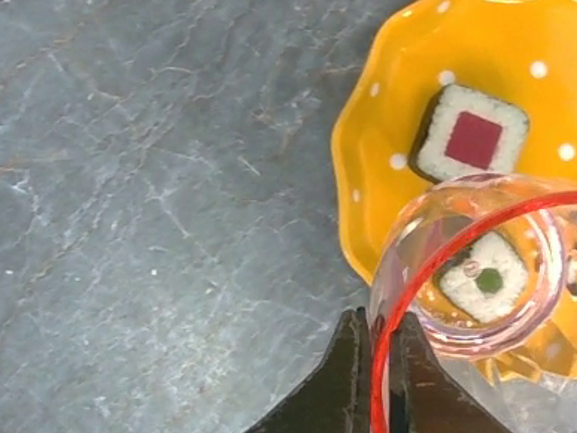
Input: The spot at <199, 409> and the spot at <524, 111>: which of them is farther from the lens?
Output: That's the spot at <199, 409>.
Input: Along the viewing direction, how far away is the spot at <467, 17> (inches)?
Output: It's 11.3 in away.
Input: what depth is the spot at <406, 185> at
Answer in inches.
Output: 11.6 in from the camera.
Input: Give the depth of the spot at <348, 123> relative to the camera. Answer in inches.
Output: It's about 11.0 in away.
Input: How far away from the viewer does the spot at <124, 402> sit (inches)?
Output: It's roughly 12.3 in from the lens.
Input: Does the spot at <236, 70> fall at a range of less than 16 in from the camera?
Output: Yes
